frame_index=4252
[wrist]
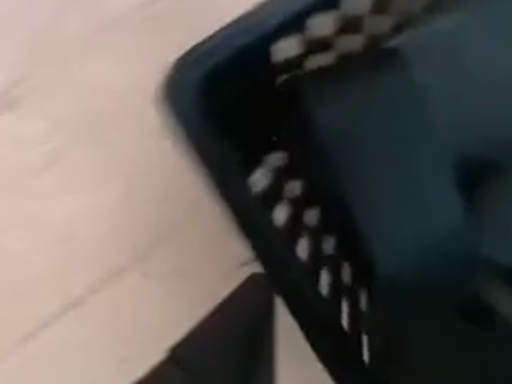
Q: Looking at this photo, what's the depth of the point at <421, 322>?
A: 0.087 m
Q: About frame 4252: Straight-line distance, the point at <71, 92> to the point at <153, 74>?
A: 0.018 m
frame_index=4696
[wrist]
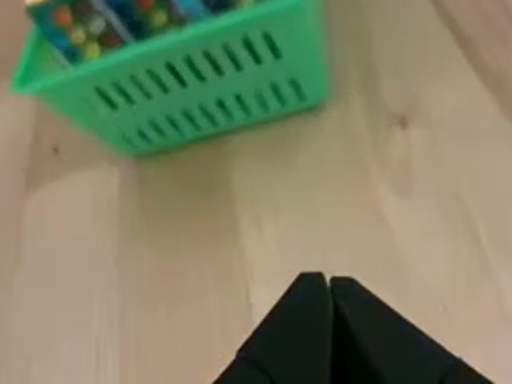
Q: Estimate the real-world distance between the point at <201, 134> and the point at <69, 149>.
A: 0.069 m
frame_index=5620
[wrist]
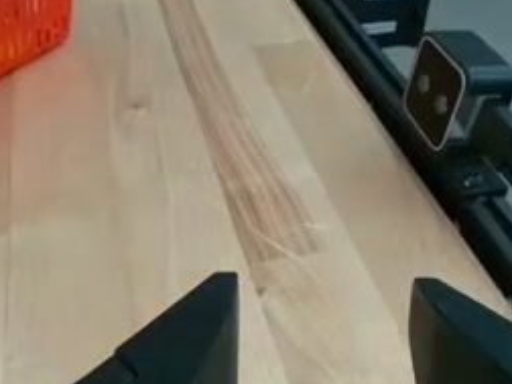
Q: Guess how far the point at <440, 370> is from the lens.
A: 0.091 m
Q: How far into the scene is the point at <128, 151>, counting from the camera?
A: 0.326 m
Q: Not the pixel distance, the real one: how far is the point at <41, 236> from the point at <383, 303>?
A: 0.144 m
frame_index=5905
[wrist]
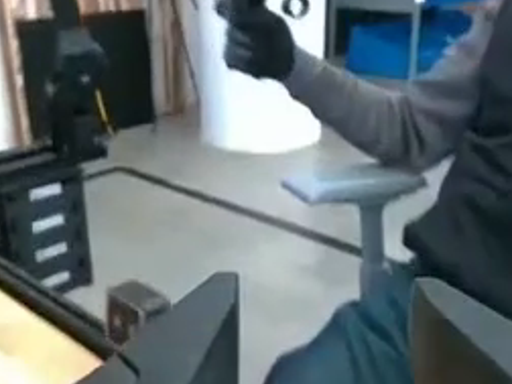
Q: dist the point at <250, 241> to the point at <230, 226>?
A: 0.117 m
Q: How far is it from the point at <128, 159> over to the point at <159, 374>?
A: 2.636 m
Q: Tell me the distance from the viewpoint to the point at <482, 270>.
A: 0.751 m
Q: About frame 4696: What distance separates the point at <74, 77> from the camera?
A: 0.223 m
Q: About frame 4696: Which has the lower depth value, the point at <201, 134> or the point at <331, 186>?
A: the point at <331, 186>
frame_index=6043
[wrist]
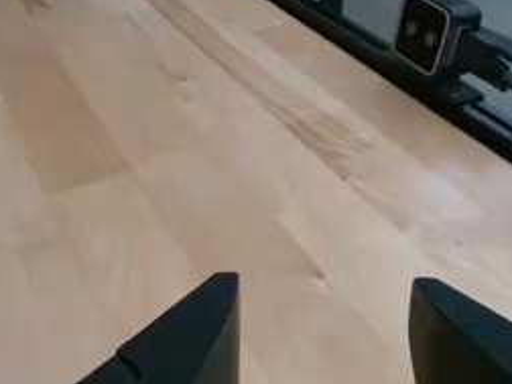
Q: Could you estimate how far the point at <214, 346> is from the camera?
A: 0.079 m
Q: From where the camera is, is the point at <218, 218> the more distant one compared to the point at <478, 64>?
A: nope
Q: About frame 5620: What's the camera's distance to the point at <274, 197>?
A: 0.304 m
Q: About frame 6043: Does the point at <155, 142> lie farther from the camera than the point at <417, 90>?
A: nope
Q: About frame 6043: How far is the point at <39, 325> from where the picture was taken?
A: 0.245 m
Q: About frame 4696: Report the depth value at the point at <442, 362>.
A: 0.075 m
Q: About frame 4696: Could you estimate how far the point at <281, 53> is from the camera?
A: 0.219 m
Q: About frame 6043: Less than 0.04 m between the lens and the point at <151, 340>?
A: nope
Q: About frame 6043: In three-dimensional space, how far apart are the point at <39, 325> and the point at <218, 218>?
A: 0.088 m
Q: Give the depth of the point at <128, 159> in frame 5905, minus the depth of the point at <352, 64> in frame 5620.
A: 2.261 m
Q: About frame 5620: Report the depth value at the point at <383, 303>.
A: 0.259 m
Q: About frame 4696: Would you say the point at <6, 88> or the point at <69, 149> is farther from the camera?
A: the point at <6, 88>
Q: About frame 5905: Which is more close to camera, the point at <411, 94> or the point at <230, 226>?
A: the point at <411, 94>
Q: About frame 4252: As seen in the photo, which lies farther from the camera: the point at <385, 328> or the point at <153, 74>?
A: the point at <153, 74>
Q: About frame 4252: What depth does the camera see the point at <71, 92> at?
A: 0.140 m
